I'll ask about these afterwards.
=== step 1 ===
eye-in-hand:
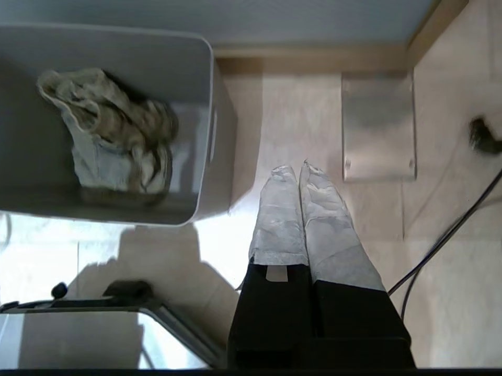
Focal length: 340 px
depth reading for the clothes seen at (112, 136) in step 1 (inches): 24
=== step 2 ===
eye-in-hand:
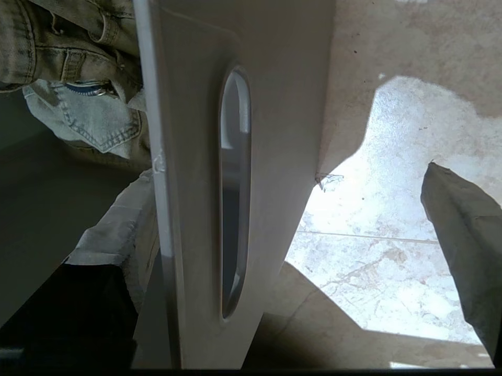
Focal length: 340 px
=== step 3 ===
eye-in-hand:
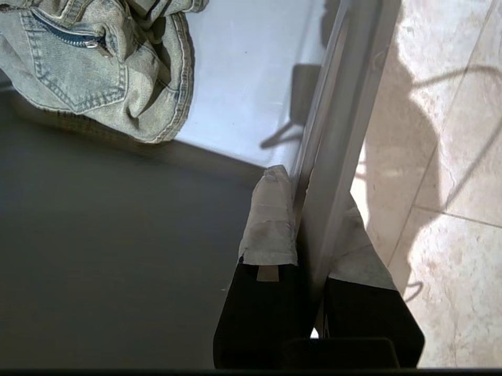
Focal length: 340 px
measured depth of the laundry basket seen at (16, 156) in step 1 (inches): 24
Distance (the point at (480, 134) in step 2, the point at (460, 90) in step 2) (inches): 2
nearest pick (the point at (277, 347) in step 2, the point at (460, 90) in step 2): point at (460, 90) in step 2
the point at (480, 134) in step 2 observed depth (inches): 12
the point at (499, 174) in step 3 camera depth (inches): 21
